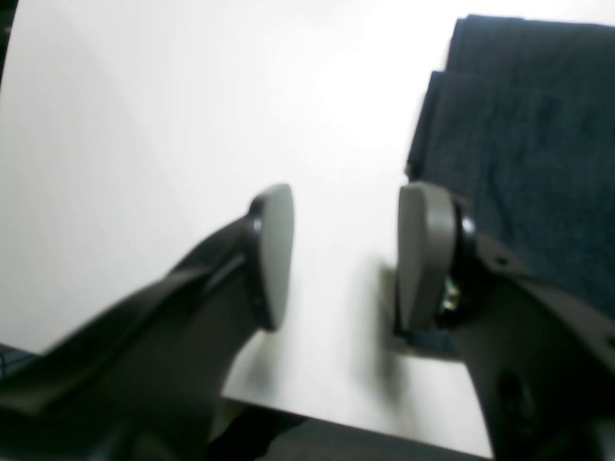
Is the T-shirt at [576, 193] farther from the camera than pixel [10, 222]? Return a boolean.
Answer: False
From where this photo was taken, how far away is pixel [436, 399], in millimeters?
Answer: 141 mm
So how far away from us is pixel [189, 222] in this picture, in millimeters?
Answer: 177 mm
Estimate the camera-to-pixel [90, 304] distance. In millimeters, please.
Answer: 196 mm
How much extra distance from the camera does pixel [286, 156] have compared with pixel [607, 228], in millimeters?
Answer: 45 mm
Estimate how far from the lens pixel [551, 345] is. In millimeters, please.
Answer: 57 mm
